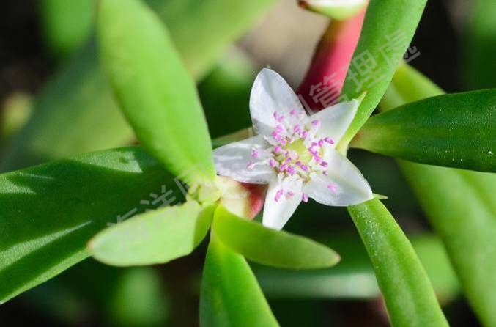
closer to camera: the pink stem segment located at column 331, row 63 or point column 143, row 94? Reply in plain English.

Point column 143, row 94 sits closer.

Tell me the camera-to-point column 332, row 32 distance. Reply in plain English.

Maybe 9.3 cm.

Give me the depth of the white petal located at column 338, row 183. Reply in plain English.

Roughly 7.9 cm.

